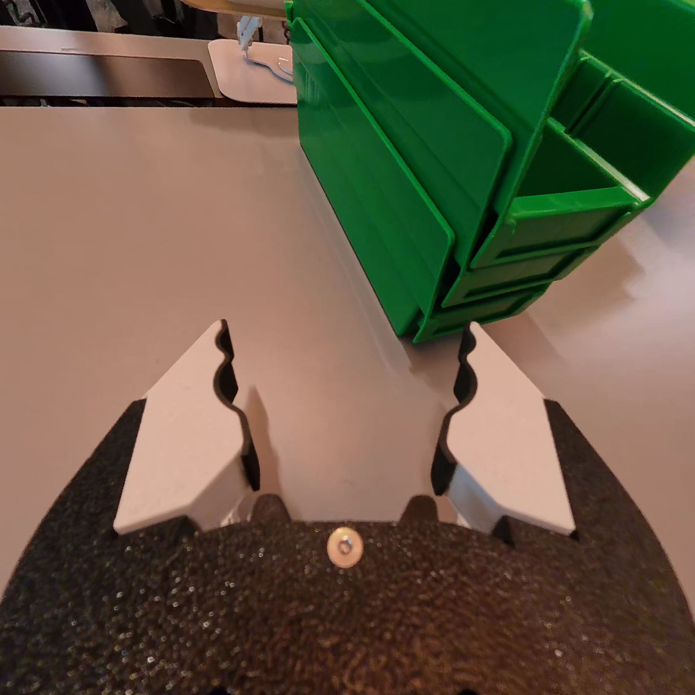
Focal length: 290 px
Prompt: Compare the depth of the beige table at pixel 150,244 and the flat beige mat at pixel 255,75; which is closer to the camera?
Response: beige table

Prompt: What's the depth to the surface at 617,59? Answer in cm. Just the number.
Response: 14.6

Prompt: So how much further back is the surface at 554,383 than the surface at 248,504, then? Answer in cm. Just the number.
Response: 7.2

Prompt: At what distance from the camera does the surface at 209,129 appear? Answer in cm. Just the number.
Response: 31.2

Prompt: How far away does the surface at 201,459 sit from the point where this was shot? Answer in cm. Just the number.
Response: 6.8

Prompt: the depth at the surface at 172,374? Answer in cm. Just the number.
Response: 9.4

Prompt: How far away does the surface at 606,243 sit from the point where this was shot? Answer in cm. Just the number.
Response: 33.1

